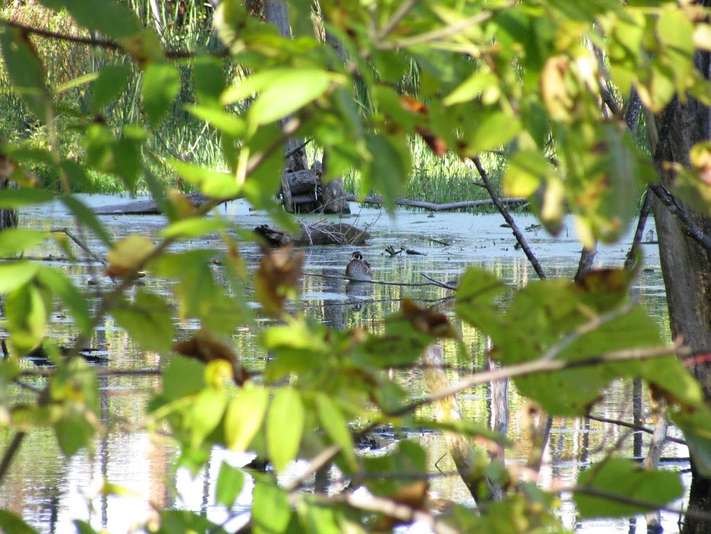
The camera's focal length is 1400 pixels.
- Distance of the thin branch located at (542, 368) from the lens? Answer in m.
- 1.89m
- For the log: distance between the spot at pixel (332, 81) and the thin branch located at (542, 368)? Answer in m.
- 0.48m
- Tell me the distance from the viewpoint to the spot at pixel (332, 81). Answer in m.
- 1.79m
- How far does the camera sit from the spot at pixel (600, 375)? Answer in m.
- 1.97m
